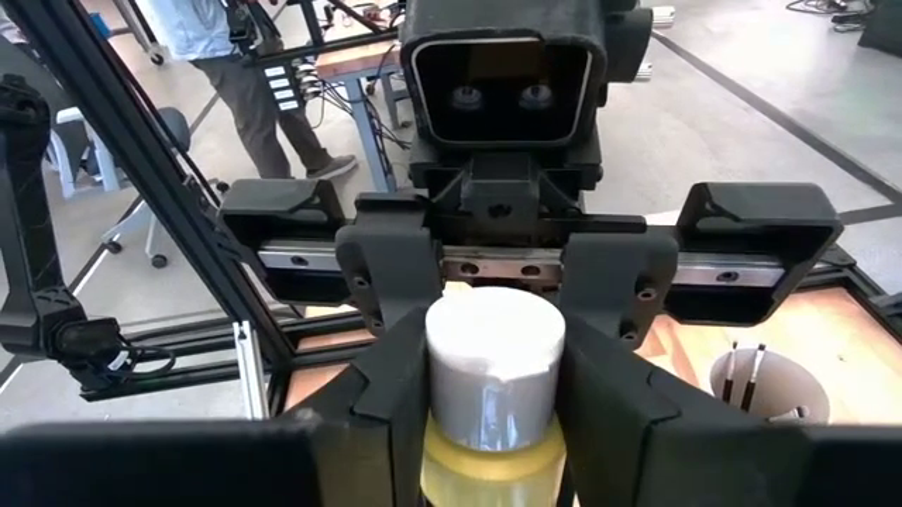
**Question:** More than 1 cm wide: is that true of the cap? (Y/N)
**Answer:** Y.

**Question:** Tell me which of the cap and the table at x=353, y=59 sits nearer to the lens.
**Answer:** The cap.

